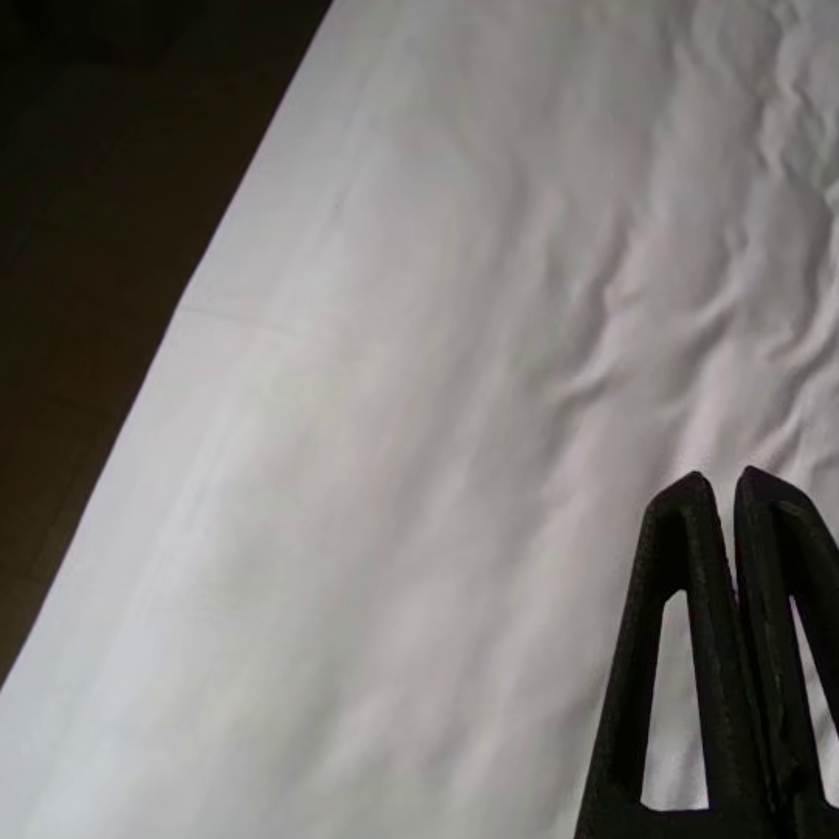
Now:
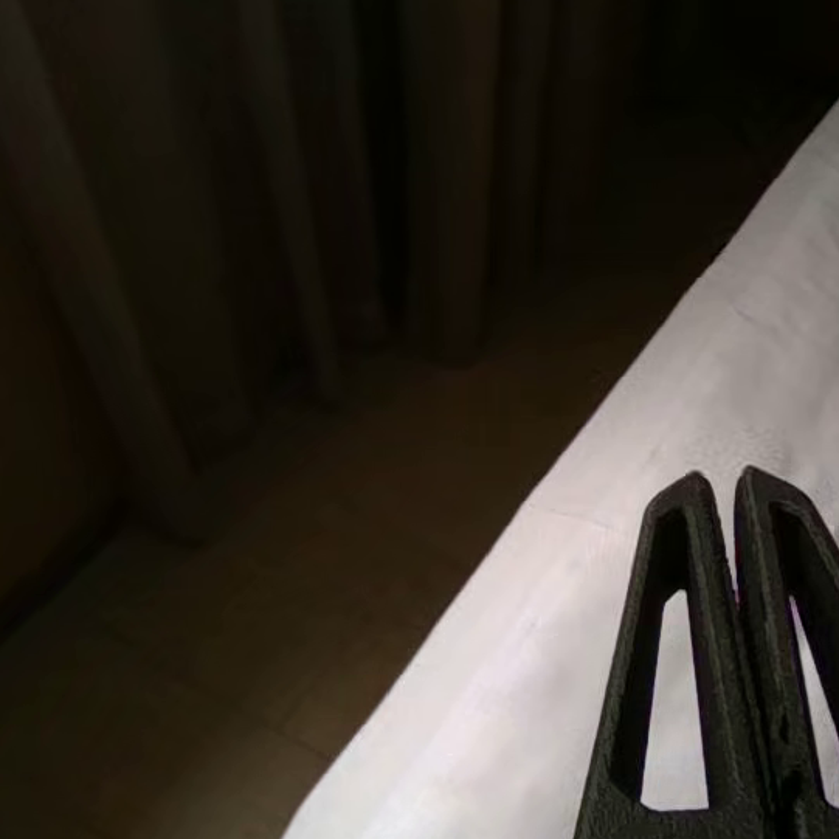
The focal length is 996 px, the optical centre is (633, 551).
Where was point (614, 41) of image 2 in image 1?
out of view
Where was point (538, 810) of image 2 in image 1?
[253, 741]
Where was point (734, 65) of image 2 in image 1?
out of view
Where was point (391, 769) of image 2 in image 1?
[45, 734]
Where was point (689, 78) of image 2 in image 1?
out of view
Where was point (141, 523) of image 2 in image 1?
out of view
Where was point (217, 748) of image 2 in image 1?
out of view
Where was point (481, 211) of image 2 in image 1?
out of view
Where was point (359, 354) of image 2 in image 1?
[7, 71]
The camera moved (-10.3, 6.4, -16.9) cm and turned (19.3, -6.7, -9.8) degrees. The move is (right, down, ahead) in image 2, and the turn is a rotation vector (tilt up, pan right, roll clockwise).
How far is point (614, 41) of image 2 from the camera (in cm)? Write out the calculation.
In image 1: out of view, so can't triangulate
Depth: about 171.5 cm
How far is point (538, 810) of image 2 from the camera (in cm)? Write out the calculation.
In image 1: (253, 741)
Lens distortion: small
Without the rotation = (253, 741) rotated by (-19.3, 6.7, 9.8) degrees = (287, 1042)
Parallax in x = 287 - 538 = -251 px
Pixels from centre = 287 - 633 = -346 px
Depth = (focal length * move right - pixels from centre * move ahead) / parallax = (996 * (-10.3) - (-346) * (-16.9)) / (-251) = (-10258.8 - 5847.4) / (-251) = -16106.2 / (-251) = 64.2 cm
